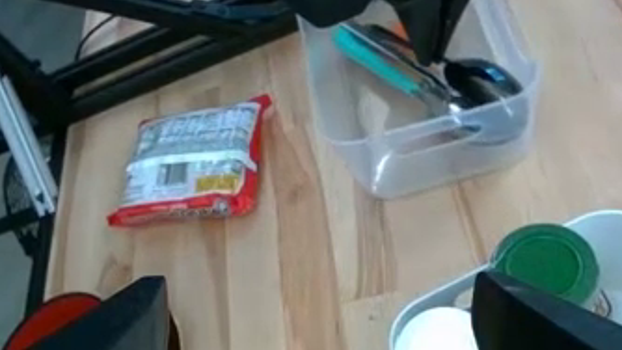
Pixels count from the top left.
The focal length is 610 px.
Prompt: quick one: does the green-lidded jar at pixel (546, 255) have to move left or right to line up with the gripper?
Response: Left.

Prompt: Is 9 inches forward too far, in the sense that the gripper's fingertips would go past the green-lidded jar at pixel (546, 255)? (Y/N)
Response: Y.

